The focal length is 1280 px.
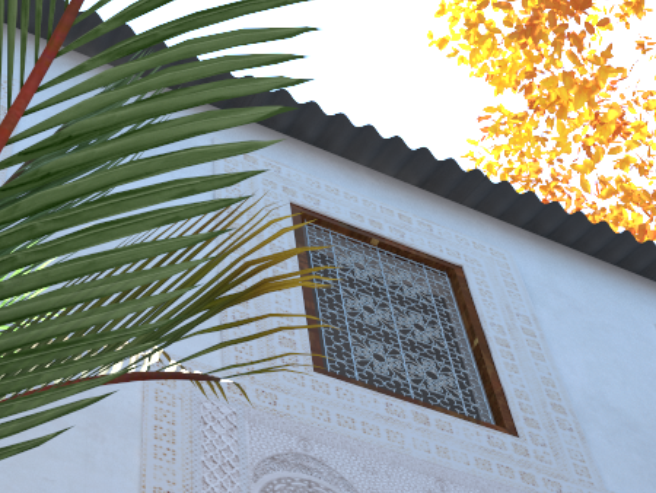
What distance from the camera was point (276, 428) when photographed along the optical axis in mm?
3099

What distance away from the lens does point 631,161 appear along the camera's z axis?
8832 mm

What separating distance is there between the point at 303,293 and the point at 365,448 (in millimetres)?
699

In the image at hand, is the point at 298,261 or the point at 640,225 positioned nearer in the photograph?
the point at 298,261

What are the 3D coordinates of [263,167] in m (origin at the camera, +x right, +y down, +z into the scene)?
(-0.21, -0.26, 4.37)

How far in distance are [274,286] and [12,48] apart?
1.38 ft

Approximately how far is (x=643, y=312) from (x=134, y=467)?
263 centimetres

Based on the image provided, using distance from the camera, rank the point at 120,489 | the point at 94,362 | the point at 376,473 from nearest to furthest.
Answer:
1. the point at 94,362
2. the point at 120,489
3. the point at 376,473

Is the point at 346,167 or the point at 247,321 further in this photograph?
the point at 346,167

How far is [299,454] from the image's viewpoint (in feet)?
9.99

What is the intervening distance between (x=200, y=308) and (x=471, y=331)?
2.91m

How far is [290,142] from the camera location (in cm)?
468

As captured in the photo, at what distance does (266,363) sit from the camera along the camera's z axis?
3.33m

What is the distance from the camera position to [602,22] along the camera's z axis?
9322mm

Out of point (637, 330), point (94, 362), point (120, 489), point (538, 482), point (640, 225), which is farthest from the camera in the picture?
point (640, 225)

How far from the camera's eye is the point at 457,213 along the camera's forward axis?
15.8ft

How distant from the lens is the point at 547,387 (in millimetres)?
3918

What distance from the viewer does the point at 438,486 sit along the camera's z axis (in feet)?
10.4

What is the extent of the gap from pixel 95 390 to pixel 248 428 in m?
0.37

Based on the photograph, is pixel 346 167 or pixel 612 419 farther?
pixel 346 167

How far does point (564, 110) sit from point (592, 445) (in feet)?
20.1

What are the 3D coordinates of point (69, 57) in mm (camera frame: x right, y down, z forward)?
(-847, -607, 4446)

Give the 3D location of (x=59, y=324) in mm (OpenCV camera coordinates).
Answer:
(-190, 56, 926)
